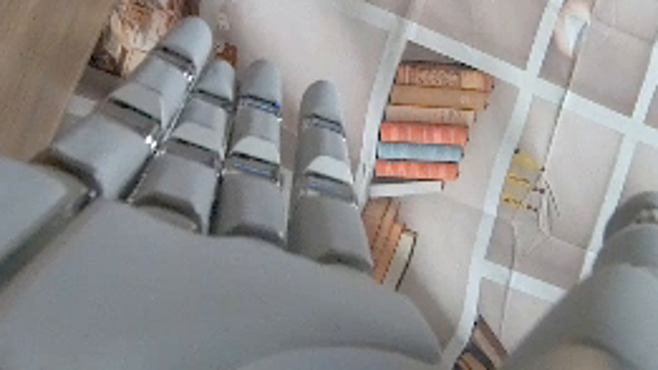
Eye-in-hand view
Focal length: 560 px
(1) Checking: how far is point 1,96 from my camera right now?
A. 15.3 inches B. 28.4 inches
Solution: A
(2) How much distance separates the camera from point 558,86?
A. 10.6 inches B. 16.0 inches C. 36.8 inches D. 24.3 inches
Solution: D
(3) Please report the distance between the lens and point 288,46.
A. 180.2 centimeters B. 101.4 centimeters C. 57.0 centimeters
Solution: C
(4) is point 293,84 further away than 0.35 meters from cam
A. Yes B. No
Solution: A
